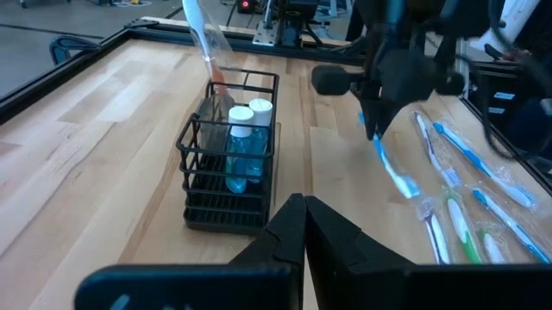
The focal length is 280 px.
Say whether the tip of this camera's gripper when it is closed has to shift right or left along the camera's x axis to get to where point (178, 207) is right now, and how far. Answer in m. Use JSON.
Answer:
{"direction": "left", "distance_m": 0.114}

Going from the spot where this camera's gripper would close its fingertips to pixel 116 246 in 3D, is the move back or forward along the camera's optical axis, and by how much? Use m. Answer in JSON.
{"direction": "forward", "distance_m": 0.141}

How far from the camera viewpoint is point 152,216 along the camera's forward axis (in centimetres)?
28.1

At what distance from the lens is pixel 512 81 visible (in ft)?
2.16

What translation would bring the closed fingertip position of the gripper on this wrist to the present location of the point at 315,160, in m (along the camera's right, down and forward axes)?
(0.040, -0.016, 0.269)

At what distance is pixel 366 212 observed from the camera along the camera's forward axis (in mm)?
316

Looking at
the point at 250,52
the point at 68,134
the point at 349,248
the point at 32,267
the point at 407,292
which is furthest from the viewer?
the point at 250,52

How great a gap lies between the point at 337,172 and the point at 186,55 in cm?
43.9

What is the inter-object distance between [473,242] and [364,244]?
30.6 cm

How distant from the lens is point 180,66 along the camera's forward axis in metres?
0.56

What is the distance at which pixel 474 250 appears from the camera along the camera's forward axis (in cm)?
28.2

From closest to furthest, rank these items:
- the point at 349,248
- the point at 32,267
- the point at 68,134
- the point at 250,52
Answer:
the point at 349,248
the point at 32,267
the point at 68,134
the point at 250,52

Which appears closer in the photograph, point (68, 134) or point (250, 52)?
point (68, 134)

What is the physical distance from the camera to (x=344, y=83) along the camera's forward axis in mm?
334

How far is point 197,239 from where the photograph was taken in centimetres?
26.6

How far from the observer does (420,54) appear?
0.895 feet

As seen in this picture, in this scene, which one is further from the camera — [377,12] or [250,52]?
[250,52]

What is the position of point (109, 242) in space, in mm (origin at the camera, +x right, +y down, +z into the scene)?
(-154, 77, 253)

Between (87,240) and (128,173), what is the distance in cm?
9.2

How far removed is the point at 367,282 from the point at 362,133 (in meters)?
0.42

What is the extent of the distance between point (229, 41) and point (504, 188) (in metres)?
0.57

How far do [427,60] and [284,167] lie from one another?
0.20m

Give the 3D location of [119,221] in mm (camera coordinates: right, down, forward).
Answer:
(-156, 62, 271)

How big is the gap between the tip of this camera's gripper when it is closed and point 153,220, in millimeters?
220

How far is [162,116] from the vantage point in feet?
1.37

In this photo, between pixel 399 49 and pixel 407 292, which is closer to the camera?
pixel 407 292

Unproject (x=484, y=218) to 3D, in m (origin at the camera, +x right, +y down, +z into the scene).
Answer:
(0.243, 0.071, 0.327)
